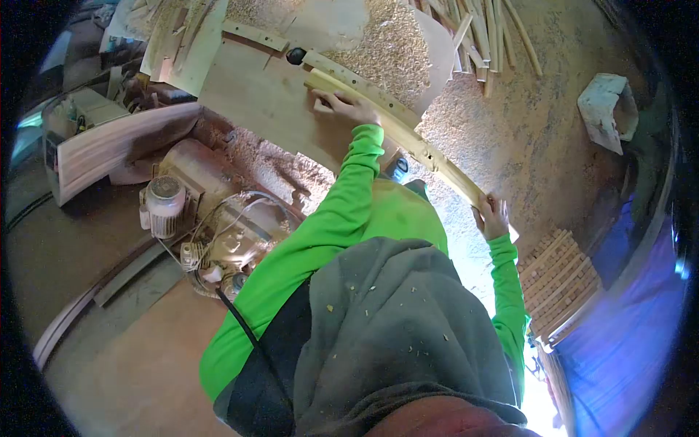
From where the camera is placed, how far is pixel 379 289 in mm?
190

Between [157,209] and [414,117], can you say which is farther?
[157,209]

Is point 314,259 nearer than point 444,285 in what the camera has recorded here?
No

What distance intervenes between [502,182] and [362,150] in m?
1.308

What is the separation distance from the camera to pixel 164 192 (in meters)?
0.669

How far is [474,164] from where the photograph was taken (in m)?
1.203

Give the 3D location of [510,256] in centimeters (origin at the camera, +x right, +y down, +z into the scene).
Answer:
(39.0, 8.6, 43.1)

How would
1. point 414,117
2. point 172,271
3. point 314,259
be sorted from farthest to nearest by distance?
point 172,271 → point 414,117 → point 314,259

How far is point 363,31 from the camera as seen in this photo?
0.350 meters

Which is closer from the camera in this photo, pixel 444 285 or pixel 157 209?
pixel 444 285

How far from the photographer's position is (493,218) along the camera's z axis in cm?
44.7

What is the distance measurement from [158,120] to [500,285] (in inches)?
66.62

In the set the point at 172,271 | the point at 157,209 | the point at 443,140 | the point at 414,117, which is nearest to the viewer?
the point at 414,117

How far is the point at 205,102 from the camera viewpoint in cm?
45.7

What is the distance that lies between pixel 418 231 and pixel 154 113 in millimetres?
1455

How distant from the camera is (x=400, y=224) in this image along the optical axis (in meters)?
0.418

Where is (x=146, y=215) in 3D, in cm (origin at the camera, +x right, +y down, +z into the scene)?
(-89.1, -2.3, 68.5)

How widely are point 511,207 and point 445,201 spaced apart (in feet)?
1.783

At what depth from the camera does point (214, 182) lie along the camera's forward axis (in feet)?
2.967

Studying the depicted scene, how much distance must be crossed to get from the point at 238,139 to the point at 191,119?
39.6cm

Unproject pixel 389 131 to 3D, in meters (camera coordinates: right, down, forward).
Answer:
(0.083, -0.182, 0.423)

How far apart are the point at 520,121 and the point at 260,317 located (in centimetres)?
159.0

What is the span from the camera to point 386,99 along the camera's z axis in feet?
1.375
